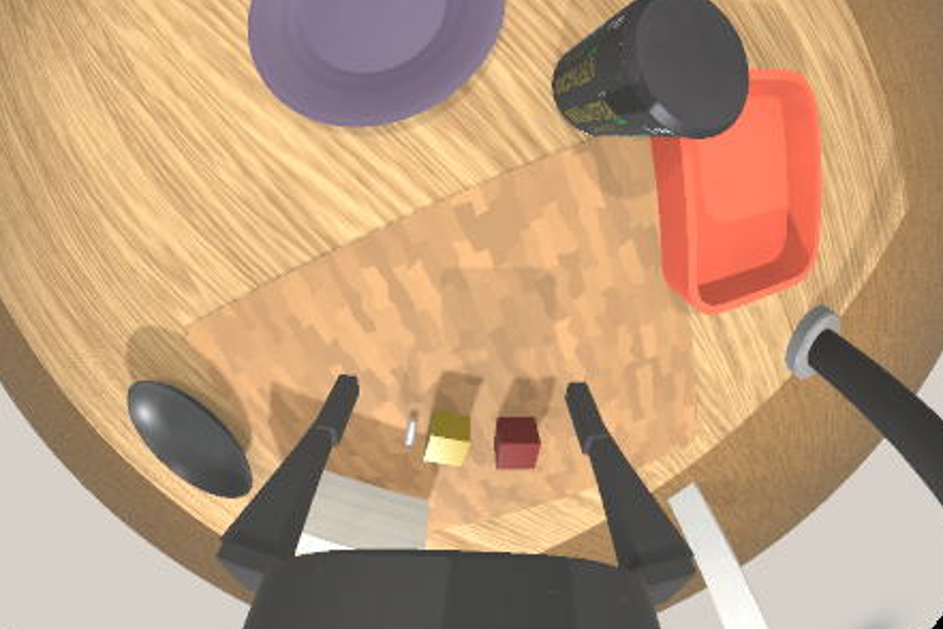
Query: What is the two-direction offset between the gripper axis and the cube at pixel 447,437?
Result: Just 0.014 meters left and 0.139 meters down.
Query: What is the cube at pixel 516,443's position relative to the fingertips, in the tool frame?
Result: To get to the cube at pixel 516,443: 0.043 meters right, 0.146 meters down and 0.112 meters forward.
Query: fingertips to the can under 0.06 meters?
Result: no
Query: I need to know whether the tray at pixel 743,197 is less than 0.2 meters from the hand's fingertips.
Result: no
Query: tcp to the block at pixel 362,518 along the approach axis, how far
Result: 0.096 meters or so.
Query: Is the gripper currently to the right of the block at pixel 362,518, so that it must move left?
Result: yes
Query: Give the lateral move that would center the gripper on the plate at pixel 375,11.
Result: About 0.061 meters left, I think.
